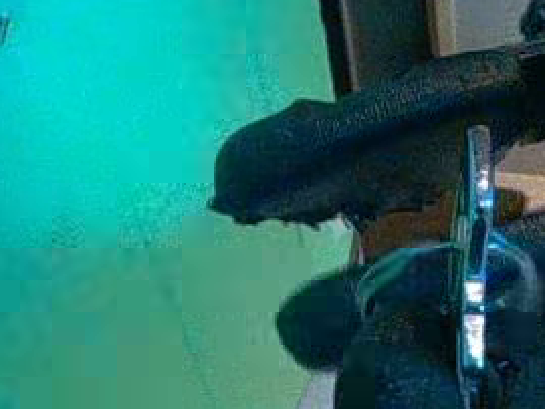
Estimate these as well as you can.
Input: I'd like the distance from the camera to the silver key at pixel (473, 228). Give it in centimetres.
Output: Approximately 8.3 cm.
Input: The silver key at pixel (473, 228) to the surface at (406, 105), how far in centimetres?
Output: I'd say 6.2 cm.
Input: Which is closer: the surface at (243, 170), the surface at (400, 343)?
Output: It looks like the surface at (400, 343) is nearer.
